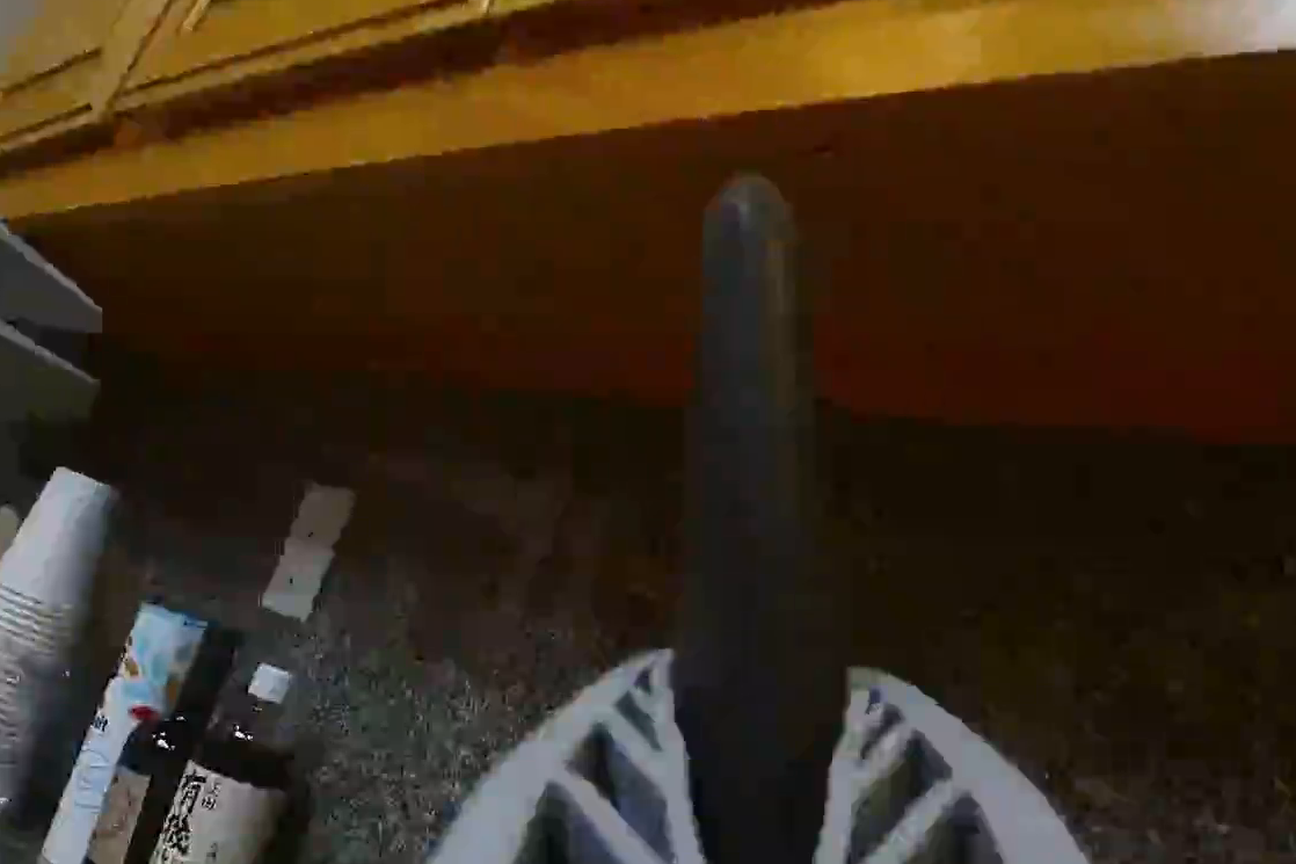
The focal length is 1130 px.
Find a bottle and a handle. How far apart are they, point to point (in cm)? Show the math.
Bottle: at (164, 743), depth ~ 77.4 cm
Handle: at (761, 663), depth ~ 11.3 cm
Offset in the image plane ~ 48.6 cm
Depth offset = 77.4 - 11.3 = 66.1 cm
Distance = sqrt(offset in the image plane**2 + depth offset**2) = sqrt(48.6**2 + 66.1**2) = 82.0 cm
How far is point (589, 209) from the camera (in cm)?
51.9
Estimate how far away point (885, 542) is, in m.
0.619
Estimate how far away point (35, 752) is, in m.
0.851
